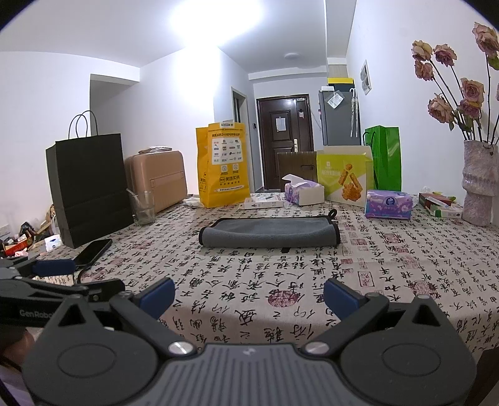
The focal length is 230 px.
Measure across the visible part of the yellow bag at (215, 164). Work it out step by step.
True size ≈ 19.2 cm
Edge pixels: (197, 166), (246, 162)
Apparent size = √((246 - 197)² + (166 - 162)²) = 49 px
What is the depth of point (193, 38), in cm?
245.5
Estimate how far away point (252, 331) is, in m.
0.27
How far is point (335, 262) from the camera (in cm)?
38.0
